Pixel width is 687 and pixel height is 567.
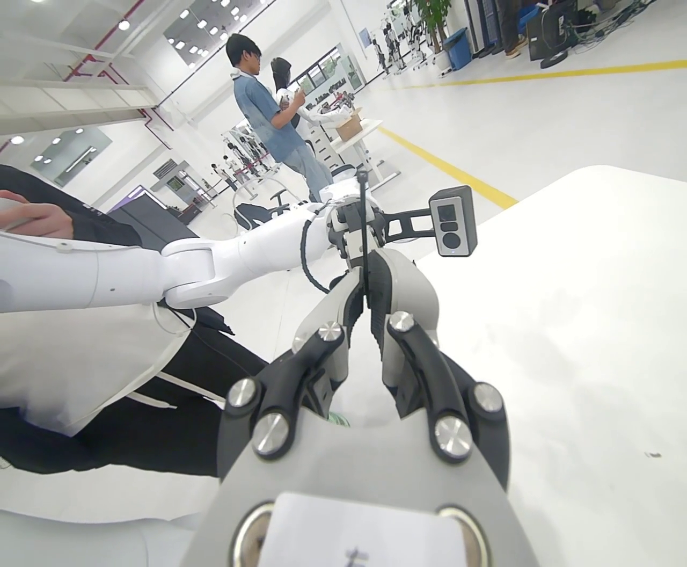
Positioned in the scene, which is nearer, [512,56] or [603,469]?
[603,469]

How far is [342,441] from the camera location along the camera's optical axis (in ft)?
0.189

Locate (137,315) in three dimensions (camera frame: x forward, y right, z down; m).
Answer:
(0.514, -0.488, 0.108)

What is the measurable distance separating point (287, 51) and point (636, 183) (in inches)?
287.13

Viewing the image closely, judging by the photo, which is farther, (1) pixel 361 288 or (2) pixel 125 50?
(2) pixel 125 50

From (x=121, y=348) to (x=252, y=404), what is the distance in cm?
66.7

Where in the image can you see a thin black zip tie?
[365,231]

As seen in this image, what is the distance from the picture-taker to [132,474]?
1.690 m

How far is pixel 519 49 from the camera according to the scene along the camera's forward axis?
3472mm

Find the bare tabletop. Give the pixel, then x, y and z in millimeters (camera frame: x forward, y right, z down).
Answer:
(563, 300), at (410, 341, 60)

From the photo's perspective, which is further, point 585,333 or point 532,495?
point 585,333

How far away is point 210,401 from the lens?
692 mm

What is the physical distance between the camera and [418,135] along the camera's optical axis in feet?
11.056

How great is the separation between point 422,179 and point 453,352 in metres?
2.314

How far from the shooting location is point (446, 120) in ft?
10.637

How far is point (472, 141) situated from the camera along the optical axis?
247.0cm

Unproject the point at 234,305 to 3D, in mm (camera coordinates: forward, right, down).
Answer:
(2689, -1460, 452)

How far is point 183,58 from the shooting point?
5348 millimetres

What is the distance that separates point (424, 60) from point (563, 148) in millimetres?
5177
